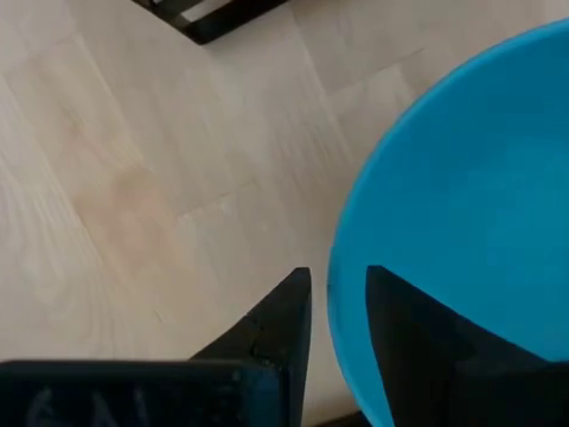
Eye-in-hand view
Of point (x=288, y=142) and point (x=84, y=317), the shallower in depth is point (x=288, y=142).
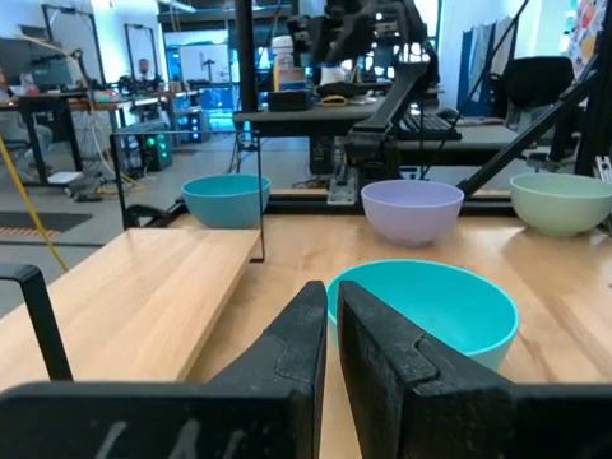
Of point (x=74, y=40) and point (x=137, y=376), the shallower in depth is point (x=137, y=376).
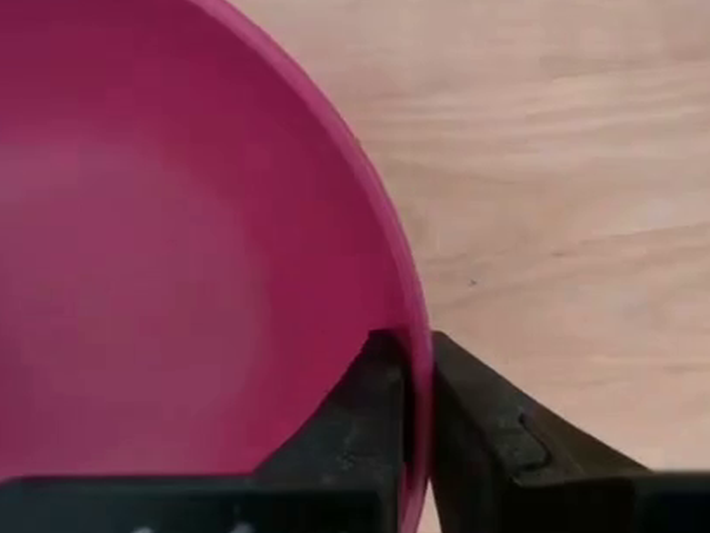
Of point (x=408, y=408) and point (x=488, y=431), the shallower in depth is point (x=488, y=431).
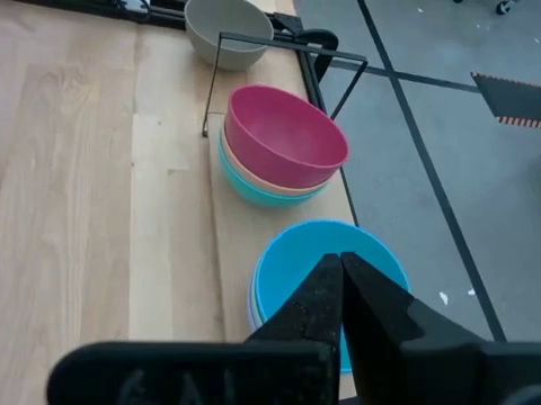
Of point (x=404, y=37) and point (x=86, y=279), the shallower in depth is point (x=86, y=279).
